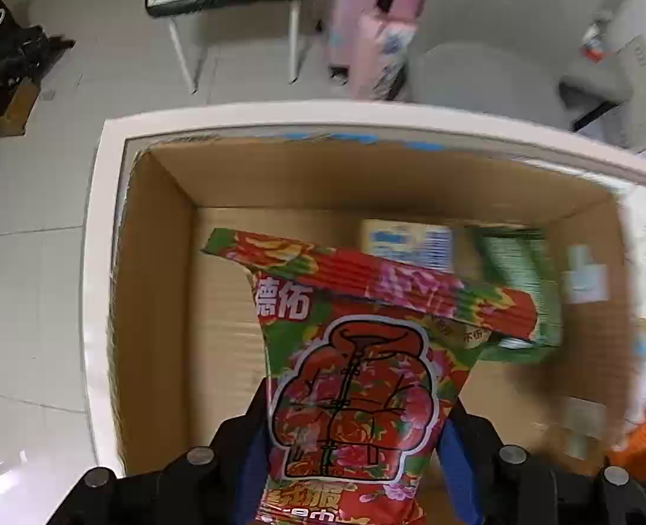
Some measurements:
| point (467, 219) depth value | 29.5 centimetres |
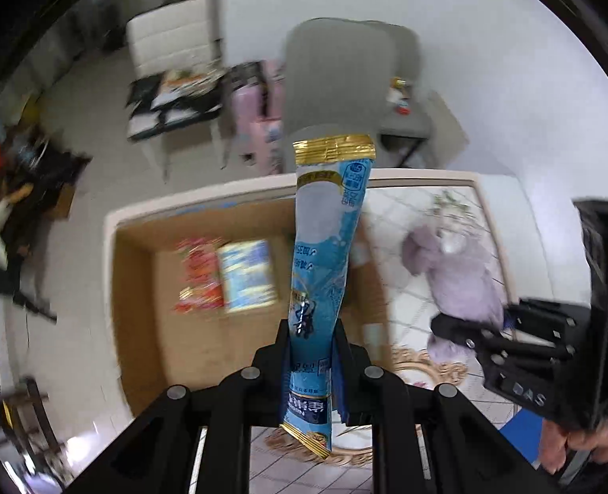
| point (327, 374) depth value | 10.4 centimetres |
